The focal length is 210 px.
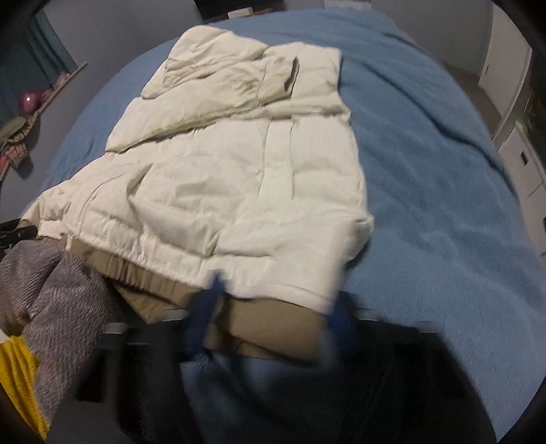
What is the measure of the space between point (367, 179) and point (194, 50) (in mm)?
499

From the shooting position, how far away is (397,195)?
0.203 meters

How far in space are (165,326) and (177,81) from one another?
0.510 meters

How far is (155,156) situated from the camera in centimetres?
30.6

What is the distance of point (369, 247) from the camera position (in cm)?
18.4

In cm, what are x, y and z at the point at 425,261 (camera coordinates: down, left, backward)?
(3.7, -15.1, -16.5)

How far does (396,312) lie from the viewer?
15.2cm

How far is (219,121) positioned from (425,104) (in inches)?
13.44

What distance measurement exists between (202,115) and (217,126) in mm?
63

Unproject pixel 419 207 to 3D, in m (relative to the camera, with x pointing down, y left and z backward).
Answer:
(-0.017, -0.165, -0.192)

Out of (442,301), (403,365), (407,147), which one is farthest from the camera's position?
(407,147)

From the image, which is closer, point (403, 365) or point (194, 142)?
point (403, 365)

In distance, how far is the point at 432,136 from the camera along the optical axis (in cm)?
22.1

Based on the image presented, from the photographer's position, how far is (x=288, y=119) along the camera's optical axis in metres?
0.266

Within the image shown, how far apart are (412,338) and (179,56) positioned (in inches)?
24.25

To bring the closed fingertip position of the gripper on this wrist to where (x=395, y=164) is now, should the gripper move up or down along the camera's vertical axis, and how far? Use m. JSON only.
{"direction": "up", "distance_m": 0.108}

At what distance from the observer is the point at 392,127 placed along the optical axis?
23.9 centimetres

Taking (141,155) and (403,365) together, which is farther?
(141,155)

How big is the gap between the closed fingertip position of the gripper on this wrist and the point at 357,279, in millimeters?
89

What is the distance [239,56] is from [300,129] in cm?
28.6

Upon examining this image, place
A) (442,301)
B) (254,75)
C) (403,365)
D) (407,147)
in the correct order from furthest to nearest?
(254,75) > (407,147) > (442,301) > (403,365)

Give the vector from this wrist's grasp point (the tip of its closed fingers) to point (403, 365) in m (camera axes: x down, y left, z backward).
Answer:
(0.011, -0.043, 0.081)

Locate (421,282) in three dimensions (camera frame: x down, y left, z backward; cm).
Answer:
(5.6, -14.2, -15.8)

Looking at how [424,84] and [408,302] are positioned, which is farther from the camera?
[424,84]

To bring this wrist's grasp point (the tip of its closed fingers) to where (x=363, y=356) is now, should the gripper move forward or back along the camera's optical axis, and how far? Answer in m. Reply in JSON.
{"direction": "back", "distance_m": 0.070}

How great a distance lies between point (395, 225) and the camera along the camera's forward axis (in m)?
0.190

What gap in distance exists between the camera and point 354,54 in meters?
0.327
